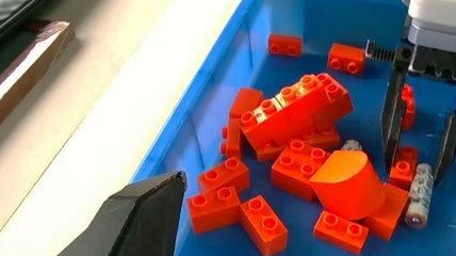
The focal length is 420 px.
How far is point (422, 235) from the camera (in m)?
0.246
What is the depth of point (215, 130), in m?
0.272
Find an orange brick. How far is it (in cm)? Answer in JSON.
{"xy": [265, 228], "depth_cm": 22.4}
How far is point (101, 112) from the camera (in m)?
0.313
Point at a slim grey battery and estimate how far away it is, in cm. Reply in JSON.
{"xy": [422, 185], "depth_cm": 25.3}
